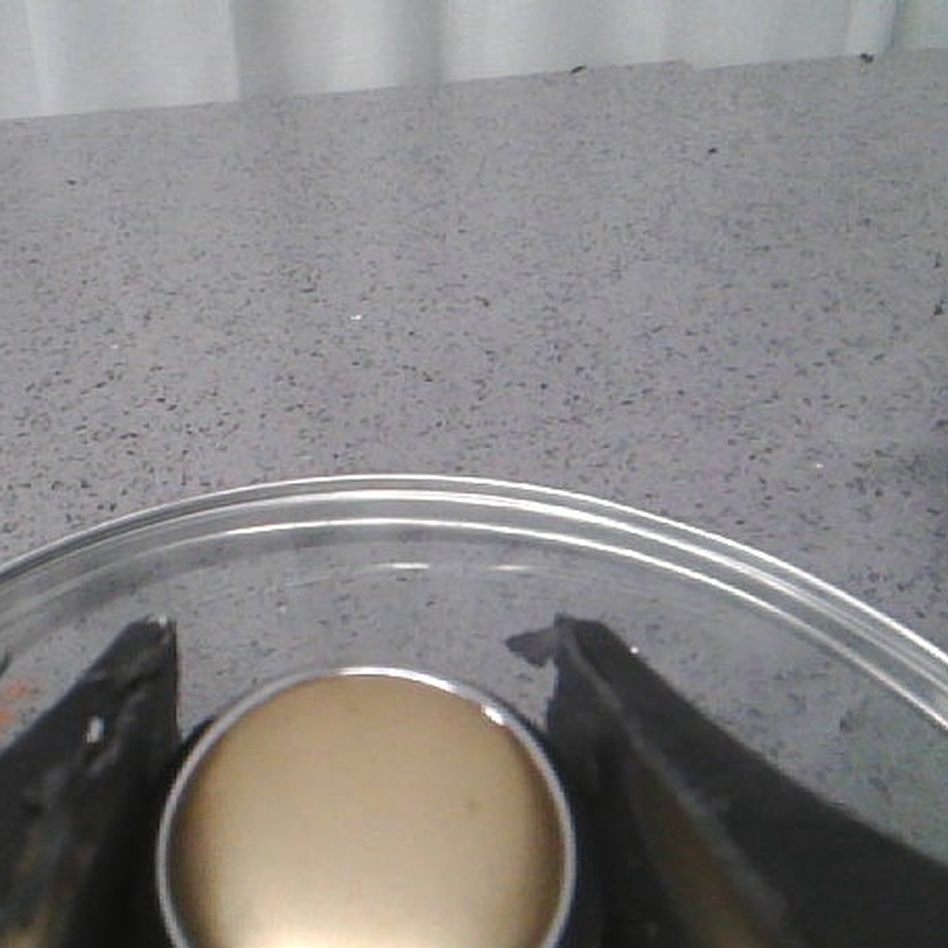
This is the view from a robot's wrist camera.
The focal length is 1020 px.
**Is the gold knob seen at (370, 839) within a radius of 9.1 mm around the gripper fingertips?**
No.

